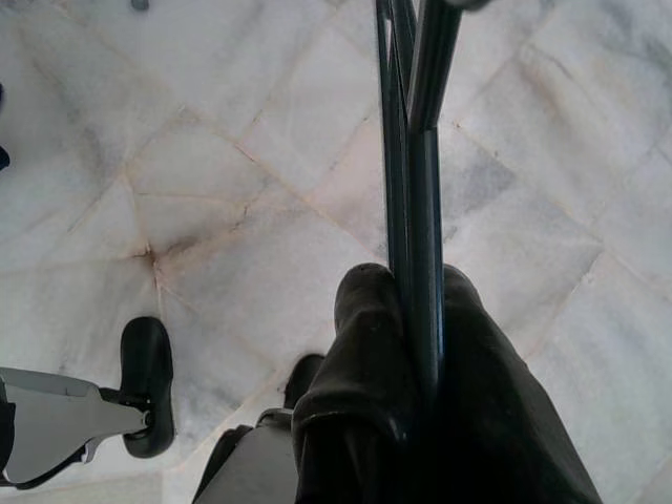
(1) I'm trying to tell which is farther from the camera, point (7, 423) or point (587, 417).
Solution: point (587, 417)
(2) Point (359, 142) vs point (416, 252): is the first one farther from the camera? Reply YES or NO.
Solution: YES
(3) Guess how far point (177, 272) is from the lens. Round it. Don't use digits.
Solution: sixty-four centimetres
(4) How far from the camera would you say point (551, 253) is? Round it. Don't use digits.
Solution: sixty-eight centimetres
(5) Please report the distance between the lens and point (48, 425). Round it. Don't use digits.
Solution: thirty-six centimetres
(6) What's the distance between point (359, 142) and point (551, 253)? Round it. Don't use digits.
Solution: thirty-six centimetres
